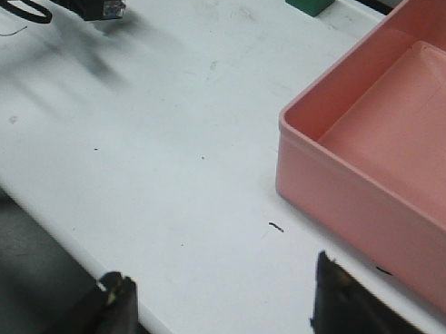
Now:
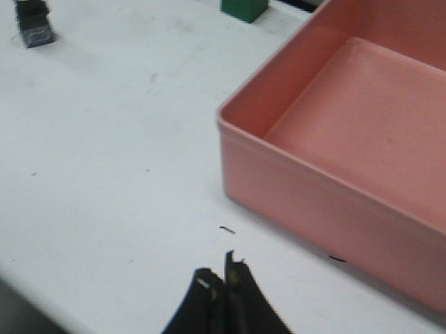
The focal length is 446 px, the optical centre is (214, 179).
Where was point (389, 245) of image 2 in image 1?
[440, 265]
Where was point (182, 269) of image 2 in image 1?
[230, 260]
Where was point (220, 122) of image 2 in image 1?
[282, 124]
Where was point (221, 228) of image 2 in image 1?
[270, 224]
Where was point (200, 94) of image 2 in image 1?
[258, 87]
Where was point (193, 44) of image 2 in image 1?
[255, 34]
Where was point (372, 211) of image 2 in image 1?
[430, 231]
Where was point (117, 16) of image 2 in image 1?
out of view
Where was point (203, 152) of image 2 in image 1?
[257, 146]
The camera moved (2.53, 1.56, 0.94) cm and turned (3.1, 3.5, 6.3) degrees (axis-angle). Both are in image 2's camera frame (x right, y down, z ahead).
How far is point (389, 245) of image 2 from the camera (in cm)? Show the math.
In image 1: (440, 265)
Lens distortion: small
Without the rotation = (440, 265) rotated by (-3.1, -3.5, -6.3) degrees = (418, 264)
Disparity in x = 418 − 389 = 29 px
Pixels from centre = 418 − 214 = 204 px
Depth = (focal length × move right − pixels from centre × move ahead) / disparity = (446 × 2.53 − 204 × 0.94) / 29 = (1128.38 − 191.76) / 29 = 936.62 / 29 = 32.3 cm
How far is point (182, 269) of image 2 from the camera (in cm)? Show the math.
In image 1: (230, 260)
Lens distortion: small
Without the rotation = (230, 260) rotated by (-3.1, -3.5, -6.3) degrees = (213, 284)
Disparity in x = 213 − 182 = 31 px
Pixels from centre = 213 − 214 = -1 px
Depth = (focal length × move right − pixels from centre × move ahead) / disparity = (446 × 2.53 − (-1) × 0.94) / 31 = (1128.38 − (-0.94)) / 31 = 1129.32 / 31 = 36.4 cm
